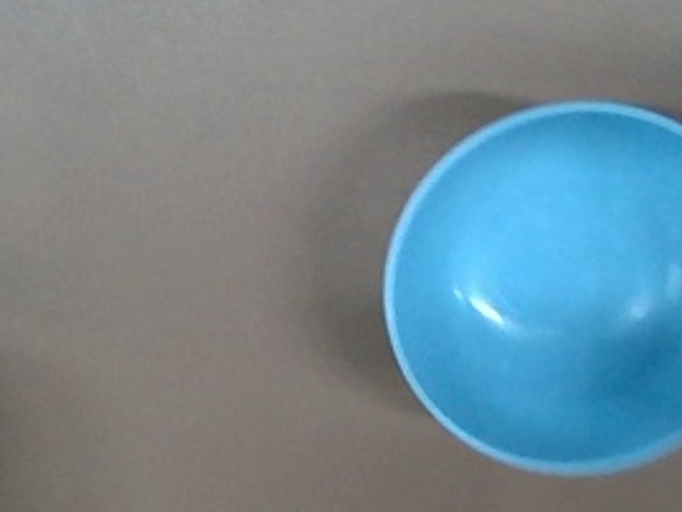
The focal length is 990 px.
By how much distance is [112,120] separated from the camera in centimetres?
39.5

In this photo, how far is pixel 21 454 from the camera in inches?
17.22

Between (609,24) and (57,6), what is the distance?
0.209 m

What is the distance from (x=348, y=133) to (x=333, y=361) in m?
0.096

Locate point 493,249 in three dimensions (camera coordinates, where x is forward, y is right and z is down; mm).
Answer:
(383, 60, -2)

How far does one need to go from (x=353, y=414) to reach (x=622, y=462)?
4.63 inches

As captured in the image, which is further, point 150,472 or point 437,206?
point 150,472

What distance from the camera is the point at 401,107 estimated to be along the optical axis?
1.263 feet

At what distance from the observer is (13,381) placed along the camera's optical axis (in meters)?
0.429

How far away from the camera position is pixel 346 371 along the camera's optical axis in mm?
414

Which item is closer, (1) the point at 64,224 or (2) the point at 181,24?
(2) the point at 181,24

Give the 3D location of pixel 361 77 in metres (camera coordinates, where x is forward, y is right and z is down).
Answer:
(0.383, 0.008, -0.068)

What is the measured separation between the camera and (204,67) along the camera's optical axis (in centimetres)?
38.7

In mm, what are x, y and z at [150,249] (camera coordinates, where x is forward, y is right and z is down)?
(408, -77, -2)

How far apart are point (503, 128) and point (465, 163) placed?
0.067ft

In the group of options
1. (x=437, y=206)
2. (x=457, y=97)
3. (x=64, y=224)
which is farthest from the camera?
(x=64, y=224)

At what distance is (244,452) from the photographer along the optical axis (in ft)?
1.402

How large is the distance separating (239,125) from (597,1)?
14.3 centimetres

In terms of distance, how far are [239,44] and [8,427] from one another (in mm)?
196

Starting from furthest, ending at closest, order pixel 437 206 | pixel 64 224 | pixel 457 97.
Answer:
1. pixel 64 224
2. pixel 457 97
3. pixel 437 206

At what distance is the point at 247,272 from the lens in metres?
0.407

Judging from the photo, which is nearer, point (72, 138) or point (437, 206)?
point (437, 206)

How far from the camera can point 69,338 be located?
421mm
